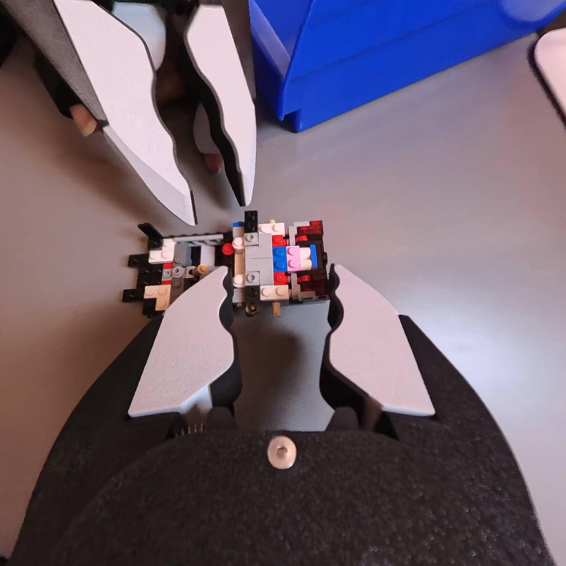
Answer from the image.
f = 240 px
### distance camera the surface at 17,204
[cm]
approximately 17.0 centimetres

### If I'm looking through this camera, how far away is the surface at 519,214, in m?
approximately 0.188 metres

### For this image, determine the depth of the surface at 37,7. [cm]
approximately 8.6 centimetres

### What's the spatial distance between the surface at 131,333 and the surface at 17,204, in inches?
approximately 4.9 inches

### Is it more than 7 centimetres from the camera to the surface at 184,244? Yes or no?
yes

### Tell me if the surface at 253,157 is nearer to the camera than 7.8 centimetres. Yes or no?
no

